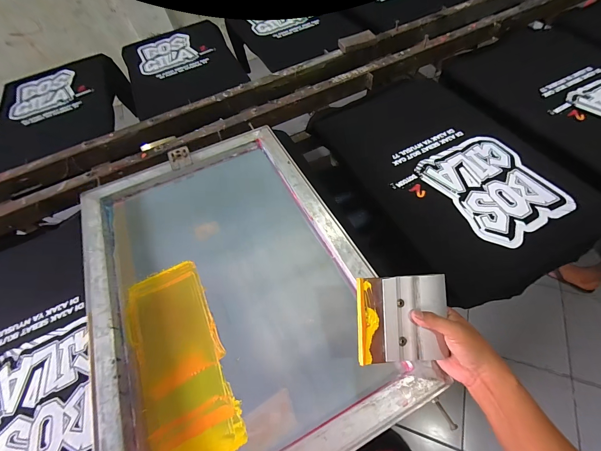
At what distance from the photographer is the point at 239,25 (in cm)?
116.9

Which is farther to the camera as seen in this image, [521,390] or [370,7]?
[370,7]

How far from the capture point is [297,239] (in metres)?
0.574

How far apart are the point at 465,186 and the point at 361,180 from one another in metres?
0.232

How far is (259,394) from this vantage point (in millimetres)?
413

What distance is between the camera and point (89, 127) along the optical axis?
0.968 metres

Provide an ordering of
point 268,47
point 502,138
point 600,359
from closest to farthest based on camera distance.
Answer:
point 502,138
point 268,47
point 600,359

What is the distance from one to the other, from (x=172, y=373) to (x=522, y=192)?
76.7 centimetres

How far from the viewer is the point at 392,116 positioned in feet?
2.504

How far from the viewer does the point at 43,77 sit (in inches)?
42.07

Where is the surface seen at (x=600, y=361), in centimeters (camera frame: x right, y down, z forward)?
(134.4, 60.9, 122.8)

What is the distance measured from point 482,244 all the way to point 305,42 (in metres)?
1.021

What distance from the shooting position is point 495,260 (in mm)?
543

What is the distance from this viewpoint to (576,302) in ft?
4.328

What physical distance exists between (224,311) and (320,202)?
0.280m

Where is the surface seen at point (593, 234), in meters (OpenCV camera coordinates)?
(0.576, 0.018, 0.539)

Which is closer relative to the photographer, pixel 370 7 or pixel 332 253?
pixel 332 253

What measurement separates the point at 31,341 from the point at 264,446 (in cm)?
50.6

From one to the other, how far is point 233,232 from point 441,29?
1004mm

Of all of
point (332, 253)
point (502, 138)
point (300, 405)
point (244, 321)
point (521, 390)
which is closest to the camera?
point (521, 390)

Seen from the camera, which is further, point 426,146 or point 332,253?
point 426,146

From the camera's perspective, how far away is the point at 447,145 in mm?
694

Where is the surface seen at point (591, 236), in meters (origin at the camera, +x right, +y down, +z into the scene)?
(0.569, 0.021, 0.535)
